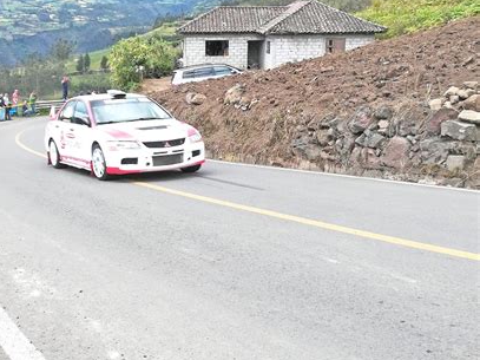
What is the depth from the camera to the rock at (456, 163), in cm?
1028.1
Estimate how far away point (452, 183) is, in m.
10.086
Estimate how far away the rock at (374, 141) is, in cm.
1192.2
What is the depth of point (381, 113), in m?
12.055
